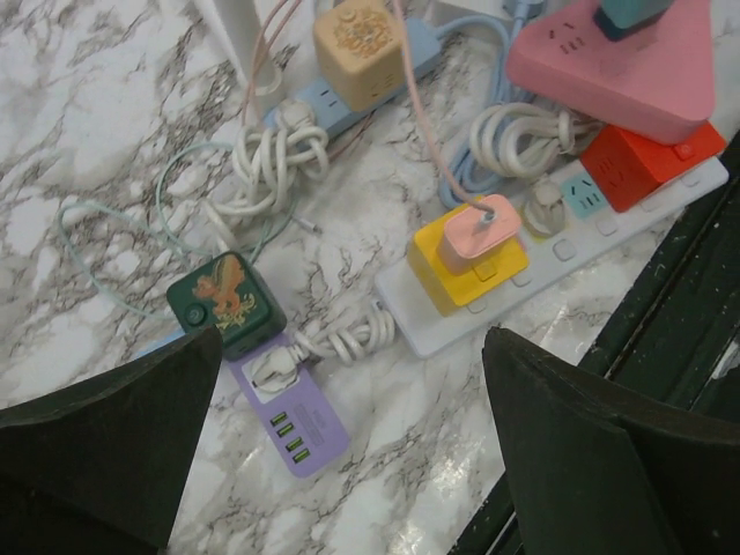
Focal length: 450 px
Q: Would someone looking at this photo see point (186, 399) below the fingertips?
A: Yes.
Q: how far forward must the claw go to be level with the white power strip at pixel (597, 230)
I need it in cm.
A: 18.4 cm.
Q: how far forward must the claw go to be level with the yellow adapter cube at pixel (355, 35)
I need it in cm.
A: 27.2 cm.
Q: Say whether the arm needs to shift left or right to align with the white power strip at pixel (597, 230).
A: The white power strip at pixel (597, 230)? right.
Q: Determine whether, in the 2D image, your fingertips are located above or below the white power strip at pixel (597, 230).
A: The fingertips appear below the white power strip at pixel (597, 230) in the 2D image.
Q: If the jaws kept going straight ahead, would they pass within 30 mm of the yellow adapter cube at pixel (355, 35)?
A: Yes.
